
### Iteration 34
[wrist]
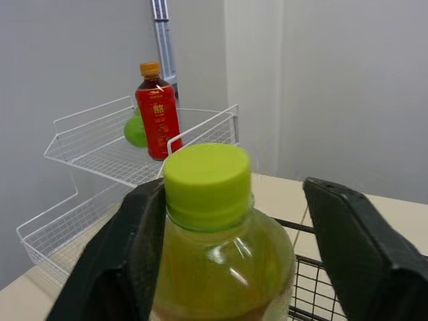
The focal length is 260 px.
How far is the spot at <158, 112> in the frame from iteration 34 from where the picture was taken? The range from the camera to the spot at <158, 112> in the frame from iteration 34 is 0.362 meters.
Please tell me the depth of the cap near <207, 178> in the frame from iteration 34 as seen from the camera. Along the camera's viewing axis, the cap near <207, 178> in the frame from iteration 34 is 0.079 meters out.

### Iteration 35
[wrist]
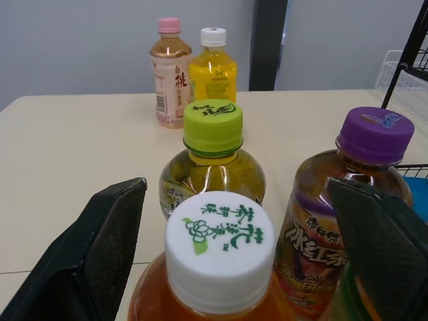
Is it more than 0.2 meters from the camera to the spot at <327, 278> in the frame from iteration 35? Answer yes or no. No
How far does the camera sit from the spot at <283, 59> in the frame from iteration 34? The spot at <283, 59> in the frame from iteration 34 sits 0.847 meters from the camera.
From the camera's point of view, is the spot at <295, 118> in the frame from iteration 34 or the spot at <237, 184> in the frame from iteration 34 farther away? Checking the spot at <237, 184> in the frame from iteration 34 against the spot at <295, 118> in the frame from iteration 34, the farther from the camera turns out to be the spot at <295, 118> in the frame from iteration 34.
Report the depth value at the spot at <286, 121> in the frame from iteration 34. From where the picture was taken, the spot at <286, 121> in the frame from iteration 34 is about 0.924 meters away.
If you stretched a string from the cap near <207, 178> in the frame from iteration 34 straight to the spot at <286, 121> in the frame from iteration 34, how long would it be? The distance of the cap near <207, 178> in the frame from iteration 34 from the spot at <286, 121> in the frame from iteration 34 is about 0.893 meters.
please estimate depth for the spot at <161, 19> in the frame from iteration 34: In camera coordinates, the spot at <161, 19> in the frame from iteration 34 has a depth of 0.835 meters.
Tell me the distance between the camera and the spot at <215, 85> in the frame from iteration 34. The picture puts the spot at <215, 85> in the frame from iteration 34 at a depth of 0.730 meters.
